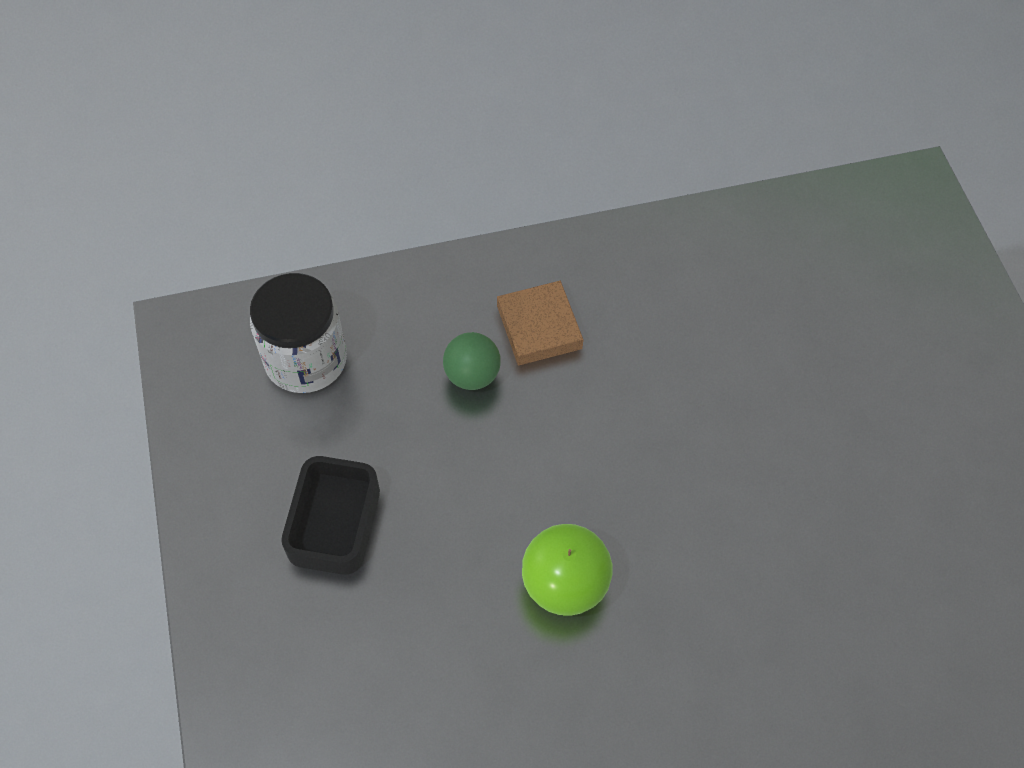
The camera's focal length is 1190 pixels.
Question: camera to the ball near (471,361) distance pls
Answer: 1143 mm.

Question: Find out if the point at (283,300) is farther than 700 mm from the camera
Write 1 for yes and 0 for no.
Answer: 1

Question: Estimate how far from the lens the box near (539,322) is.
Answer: 1203 mm.

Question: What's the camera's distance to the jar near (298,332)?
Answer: 1101 mm.

